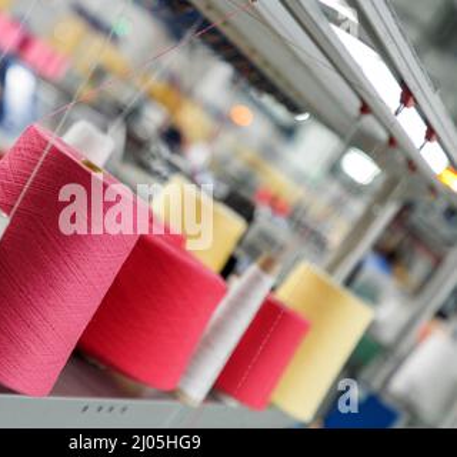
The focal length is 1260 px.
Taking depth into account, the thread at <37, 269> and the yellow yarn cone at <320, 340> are 74 cm apart.
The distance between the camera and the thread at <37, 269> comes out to 93 cm.
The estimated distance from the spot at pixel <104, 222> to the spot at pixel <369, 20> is 29 cm.
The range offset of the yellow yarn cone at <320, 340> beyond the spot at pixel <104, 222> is 64 cm.
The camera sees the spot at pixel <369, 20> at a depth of 105 cm.
